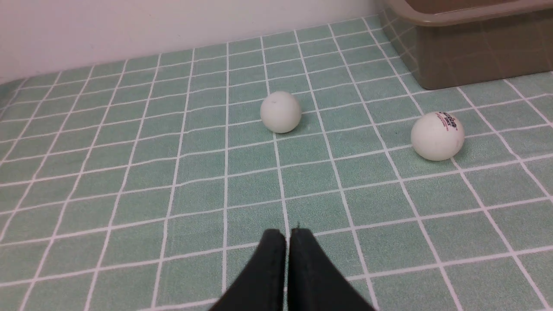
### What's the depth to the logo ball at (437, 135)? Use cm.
30.8 cm

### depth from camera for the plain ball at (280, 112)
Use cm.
36.5 cm

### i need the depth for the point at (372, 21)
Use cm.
54.8 cm

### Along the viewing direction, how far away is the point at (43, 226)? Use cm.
33.4 cm

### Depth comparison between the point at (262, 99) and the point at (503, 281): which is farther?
The point at (262, 99)

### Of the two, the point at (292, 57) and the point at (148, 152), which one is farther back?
The point at (292, 57)

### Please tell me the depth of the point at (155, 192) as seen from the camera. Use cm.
34.7 cm

